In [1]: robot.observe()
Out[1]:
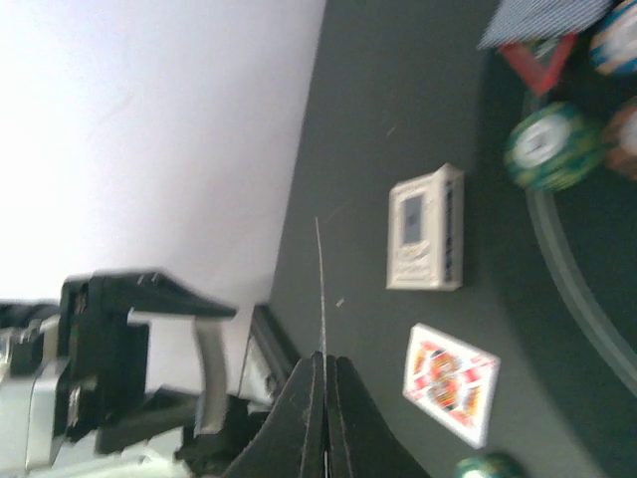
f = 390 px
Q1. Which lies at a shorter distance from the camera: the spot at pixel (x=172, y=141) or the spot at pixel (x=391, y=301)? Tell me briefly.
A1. Should be the spot at pixel (x=391, y=301).

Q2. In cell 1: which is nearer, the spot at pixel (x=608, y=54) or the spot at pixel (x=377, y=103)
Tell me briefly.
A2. The spot at pixel (x=608, y=54), I think.

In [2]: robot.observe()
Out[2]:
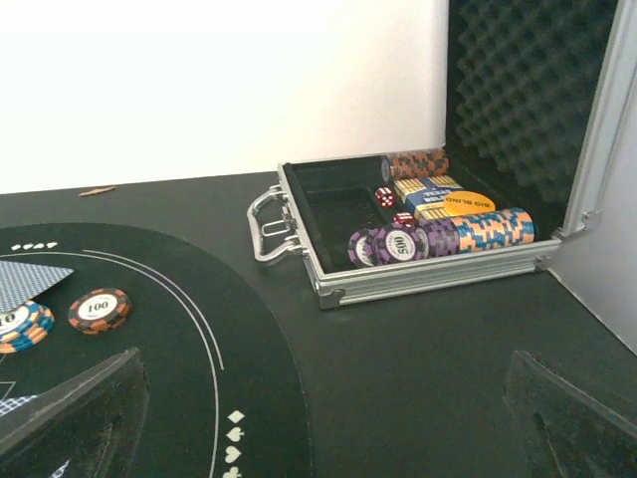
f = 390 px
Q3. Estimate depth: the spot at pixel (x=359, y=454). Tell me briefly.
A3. 0.207 m.

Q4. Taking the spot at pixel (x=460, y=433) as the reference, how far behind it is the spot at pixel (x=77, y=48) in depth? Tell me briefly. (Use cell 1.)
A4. Looks like 0.293 m.

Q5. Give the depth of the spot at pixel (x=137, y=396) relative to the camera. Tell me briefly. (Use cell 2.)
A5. Close to 0.093 m.

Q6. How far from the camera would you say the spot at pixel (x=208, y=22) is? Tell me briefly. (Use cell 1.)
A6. That's 0.621 m.

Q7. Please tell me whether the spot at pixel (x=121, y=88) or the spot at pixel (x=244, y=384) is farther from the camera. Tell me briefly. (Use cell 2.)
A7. The spot at pixel (x=121, y=88) is more distant.

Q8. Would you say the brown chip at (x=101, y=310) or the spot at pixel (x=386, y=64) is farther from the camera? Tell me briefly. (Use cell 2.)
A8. It's the spot at pixel (x=386, y=64).

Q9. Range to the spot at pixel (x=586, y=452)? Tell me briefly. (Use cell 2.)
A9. Looks like 0.067 m.

